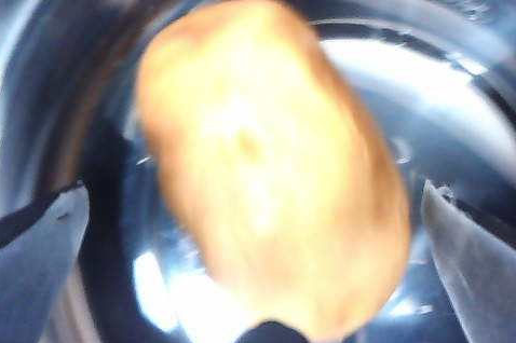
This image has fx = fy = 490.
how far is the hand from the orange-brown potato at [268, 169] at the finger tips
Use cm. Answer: 4.9 cm
